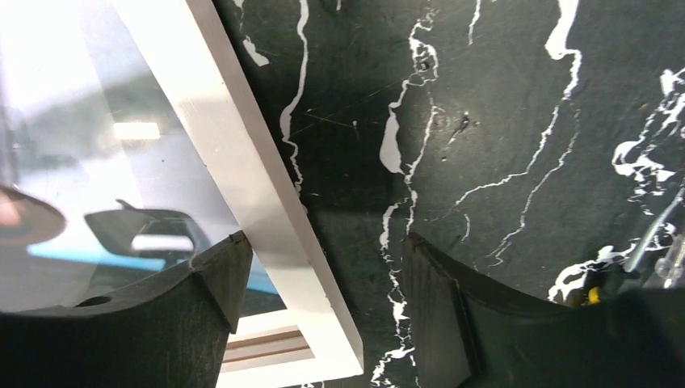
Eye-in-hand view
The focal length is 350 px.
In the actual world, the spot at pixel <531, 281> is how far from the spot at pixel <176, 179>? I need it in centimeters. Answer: About 18.4 cm
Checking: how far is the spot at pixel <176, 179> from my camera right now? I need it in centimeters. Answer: About 15.1 cm
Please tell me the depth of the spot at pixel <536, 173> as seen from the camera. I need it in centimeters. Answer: About 15.2 cm
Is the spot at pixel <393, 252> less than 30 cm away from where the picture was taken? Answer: Yes
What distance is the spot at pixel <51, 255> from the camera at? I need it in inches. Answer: About 6.9 in
